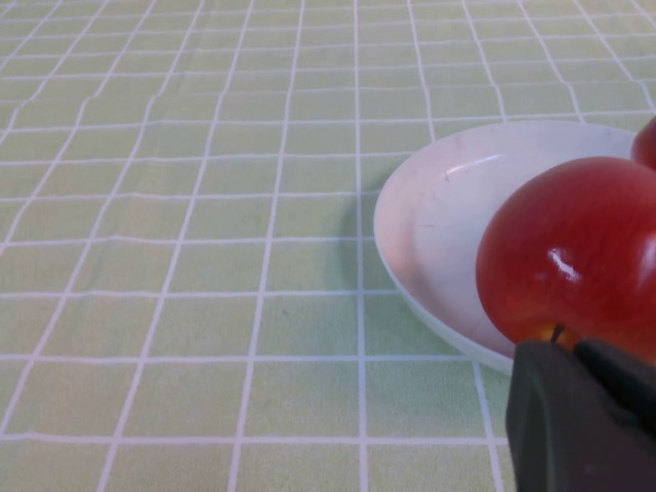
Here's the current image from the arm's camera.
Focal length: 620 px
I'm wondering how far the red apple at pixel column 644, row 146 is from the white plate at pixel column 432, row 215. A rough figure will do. roughly 0.11 m
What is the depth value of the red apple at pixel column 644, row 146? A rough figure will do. roughly 0.28 m
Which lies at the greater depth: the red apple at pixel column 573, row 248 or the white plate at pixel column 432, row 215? the white plate
